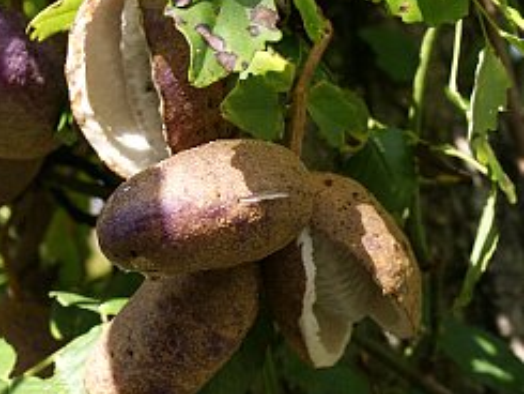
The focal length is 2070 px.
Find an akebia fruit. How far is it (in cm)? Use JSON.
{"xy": [135, 71], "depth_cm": 74.4}
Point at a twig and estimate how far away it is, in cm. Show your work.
Position in the image: (304, 88)
Edges: (289, 148), (326, 20)
Span in pixels = √((326 − 289)² + (148 − 20)²) = 133 px
Real span ≈ 4.7 cm
Depth = focal length × real span / span in pixels = 2070 × 4.7 / 133 = 73.2 cm
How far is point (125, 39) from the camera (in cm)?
74.1
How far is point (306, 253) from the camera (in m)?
0.700
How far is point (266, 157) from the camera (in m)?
0.677
